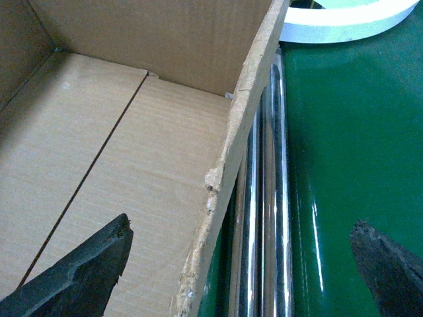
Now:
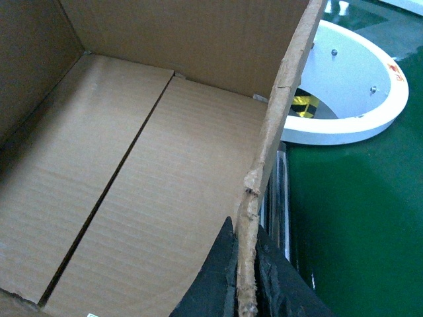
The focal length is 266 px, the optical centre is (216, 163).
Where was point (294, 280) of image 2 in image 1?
on the gripper
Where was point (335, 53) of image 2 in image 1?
out of view
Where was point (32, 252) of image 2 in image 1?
out of view
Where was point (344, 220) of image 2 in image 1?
[350, 128]
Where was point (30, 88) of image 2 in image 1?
out of view
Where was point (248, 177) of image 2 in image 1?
moved
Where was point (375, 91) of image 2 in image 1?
out of view
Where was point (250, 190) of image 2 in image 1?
moved
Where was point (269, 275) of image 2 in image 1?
on the gripper
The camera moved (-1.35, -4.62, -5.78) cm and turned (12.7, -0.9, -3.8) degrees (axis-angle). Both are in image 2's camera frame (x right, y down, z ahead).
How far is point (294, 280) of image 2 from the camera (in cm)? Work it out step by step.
Match in image 1: it moves with the camera, so can't triangulate
Estimated depth ≈ 6.7 cm
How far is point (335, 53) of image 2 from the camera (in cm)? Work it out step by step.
Match in image 1: out of view, so can't triangulate
Estimated depth ≈ 81.6 cm
